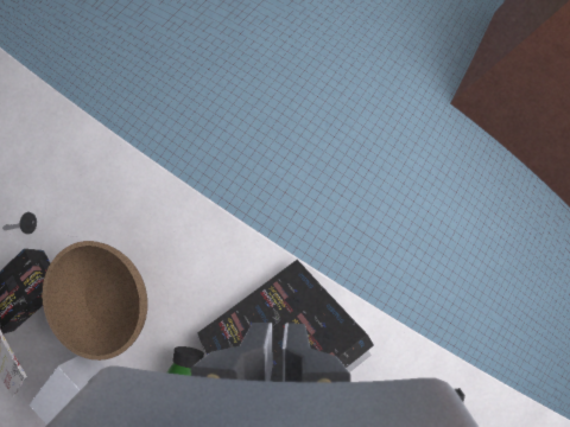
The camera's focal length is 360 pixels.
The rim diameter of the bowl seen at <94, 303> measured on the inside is 4.1 inches.
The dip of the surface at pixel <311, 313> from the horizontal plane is 51°.
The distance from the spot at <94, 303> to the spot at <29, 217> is 5.3 inches.
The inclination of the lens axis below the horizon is 81°.
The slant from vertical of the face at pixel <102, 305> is 90°.
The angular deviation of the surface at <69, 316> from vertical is 24°.
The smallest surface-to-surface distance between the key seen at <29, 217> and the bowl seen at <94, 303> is 3.2 inches.
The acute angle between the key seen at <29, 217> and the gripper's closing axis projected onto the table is 25°.
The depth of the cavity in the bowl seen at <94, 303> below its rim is 2.0 inches.
